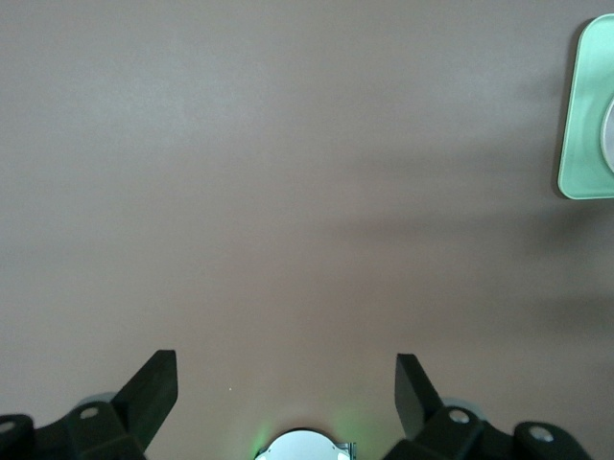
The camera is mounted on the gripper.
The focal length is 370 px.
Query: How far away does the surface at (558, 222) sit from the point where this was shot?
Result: Estimated at 61.6 centimeters.
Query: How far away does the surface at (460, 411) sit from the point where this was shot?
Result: Estimated at 10.7 centimeters.
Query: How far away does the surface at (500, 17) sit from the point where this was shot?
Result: Estimated at 53.0 centimeters.
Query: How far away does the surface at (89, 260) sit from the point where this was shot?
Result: Estimated at 61.4 centimeters.
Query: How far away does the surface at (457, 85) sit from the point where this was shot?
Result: Estimated at 55.4 centimeters.
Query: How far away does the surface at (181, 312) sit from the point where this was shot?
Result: Estimated at 64.4 centimeters.
